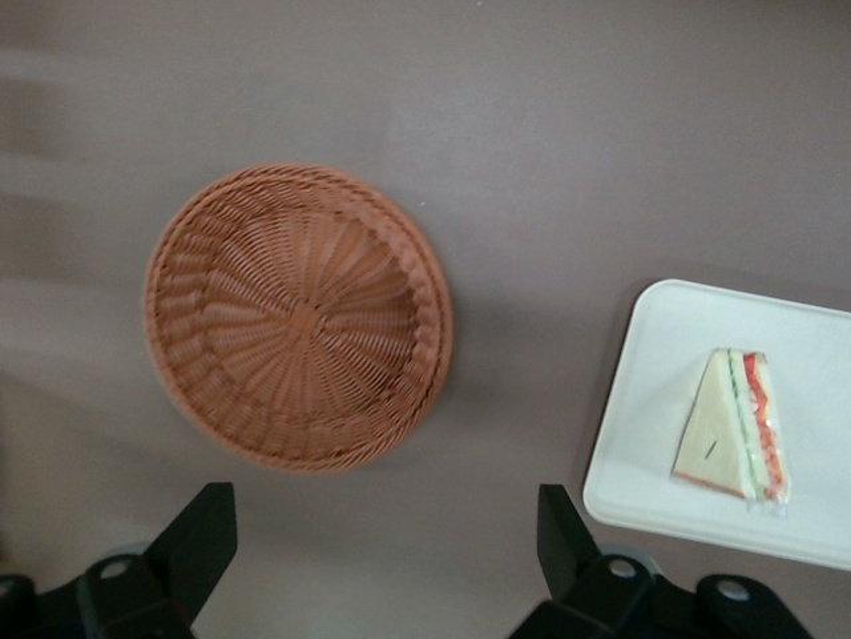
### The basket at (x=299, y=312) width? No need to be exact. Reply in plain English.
Around 291 millimeters across.

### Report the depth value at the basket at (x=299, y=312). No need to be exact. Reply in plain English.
523 millimeters.

